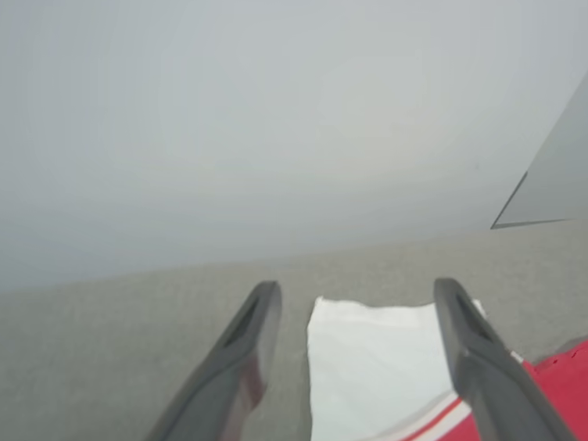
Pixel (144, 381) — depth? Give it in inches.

10.2 inches

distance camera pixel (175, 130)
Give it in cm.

40.5 centimeters

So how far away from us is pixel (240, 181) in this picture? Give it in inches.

18.2 inches

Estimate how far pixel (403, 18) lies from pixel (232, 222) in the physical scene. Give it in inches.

12.0 inches

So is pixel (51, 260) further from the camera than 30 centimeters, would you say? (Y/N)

Y

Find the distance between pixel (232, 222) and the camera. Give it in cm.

50.2 centimeters

